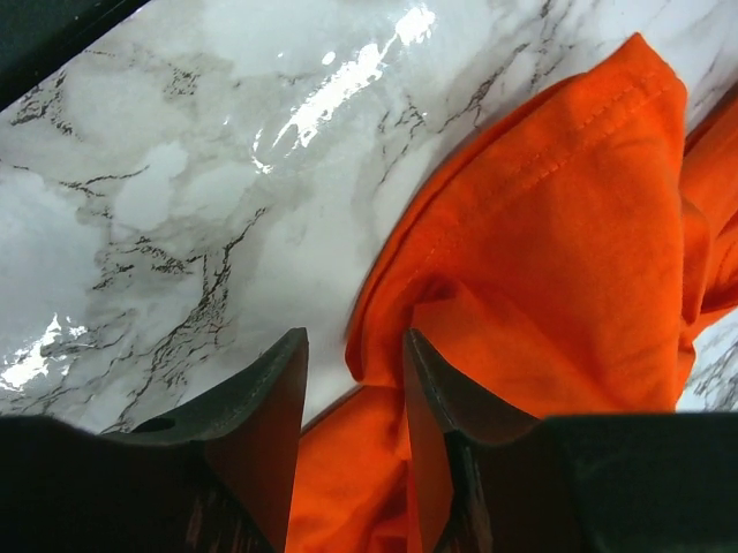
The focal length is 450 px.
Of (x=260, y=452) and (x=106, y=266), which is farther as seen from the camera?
(x=106, y=266)

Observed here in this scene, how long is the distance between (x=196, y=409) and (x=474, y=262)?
107mm

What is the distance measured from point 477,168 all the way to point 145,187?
0.103 m

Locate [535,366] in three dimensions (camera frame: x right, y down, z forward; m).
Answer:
(0.054, 0.029, 0.149)

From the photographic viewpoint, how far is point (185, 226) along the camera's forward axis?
136 millimetres

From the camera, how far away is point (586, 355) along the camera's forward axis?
0.479ft

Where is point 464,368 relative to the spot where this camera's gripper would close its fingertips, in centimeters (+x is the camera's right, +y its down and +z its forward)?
(3.7, 1.1, 0.4)

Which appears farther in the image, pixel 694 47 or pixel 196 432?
pixel 694 47

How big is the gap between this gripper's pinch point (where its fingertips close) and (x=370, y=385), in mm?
39

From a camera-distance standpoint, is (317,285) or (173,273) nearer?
(173,273)

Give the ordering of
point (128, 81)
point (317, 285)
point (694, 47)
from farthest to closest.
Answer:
point (694, 47), point (317, 285), point (128, 81)

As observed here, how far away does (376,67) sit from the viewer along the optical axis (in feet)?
0.473

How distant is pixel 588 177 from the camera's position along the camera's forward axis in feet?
0.450

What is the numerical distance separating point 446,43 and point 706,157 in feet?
0.453

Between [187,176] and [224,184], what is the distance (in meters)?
0.011

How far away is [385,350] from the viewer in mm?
172

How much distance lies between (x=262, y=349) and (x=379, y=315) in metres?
0.044

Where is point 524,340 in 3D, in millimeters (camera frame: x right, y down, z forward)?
(51, 21, 151)

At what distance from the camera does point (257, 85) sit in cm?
13.1

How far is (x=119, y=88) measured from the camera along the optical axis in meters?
0.118

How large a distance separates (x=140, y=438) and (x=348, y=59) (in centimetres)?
12.1

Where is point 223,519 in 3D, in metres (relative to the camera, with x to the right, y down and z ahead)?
(-0.022, 0.036, 0.067)

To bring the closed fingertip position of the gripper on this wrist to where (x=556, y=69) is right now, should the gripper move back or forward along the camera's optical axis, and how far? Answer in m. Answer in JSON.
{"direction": "forward", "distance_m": 0.024}

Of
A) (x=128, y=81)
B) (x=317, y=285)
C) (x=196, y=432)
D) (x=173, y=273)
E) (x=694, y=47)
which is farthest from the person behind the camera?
(x=694, y=47)

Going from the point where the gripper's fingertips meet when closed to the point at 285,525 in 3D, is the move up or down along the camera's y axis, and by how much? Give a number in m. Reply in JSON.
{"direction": "down", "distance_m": 0.041}

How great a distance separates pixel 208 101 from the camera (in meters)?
0.127

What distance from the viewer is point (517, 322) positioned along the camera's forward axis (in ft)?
0.504
